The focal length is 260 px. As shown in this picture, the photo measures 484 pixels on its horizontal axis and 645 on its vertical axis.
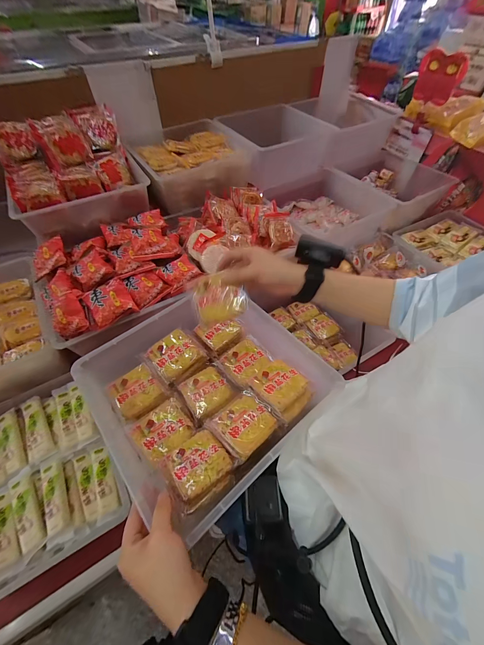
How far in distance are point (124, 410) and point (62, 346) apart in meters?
0.183

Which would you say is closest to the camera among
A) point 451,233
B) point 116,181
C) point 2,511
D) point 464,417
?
point 464,417

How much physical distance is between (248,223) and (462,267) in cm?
48.8

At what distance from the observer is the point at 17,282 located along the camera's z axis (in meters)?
0.602

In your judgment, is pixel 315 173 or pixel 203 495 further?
pixel 315 173

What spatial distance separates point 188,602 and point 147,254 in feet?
1.727

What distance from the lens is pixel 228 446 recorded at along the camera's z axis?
0.360 m

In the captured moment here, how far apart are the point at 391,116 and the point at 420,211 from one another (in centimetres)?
35.8

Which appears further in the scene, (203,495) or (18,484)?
(18,484)

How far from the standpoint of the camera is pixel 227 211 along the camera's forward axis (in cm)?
70.2

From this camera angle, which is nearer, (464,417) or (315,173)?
(464,417)

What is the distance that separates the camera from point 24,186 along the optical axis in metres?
0.560

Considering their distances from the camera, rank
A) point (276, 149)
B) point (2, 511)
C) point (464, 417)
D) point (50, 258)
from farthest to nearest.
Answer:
point (276, 149) → point (50, 258) → point (2, 511) → point (464, 417)

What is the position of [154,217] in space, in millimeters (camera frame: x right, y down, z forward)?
(-207, -248, 622)

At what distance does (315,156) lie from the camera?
0.836 metres

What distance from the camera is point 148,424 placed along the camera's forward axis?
396 millimetres

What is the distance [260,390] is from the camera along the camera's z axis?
40.6cm

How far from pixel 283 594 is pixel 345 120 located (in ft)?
4.754

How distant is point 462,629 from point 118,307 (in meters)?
0.522

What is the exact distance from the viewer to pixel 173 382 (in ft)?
1.462

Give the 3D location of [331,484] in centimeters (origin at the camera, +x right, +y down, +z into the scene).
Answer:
(7.8, 14.0, 22.8)

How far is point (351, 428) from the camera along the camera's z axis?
27.4 cm

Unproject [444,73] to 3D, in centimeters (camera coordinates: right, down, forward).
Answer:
(59.2, -72.7, 76.5)
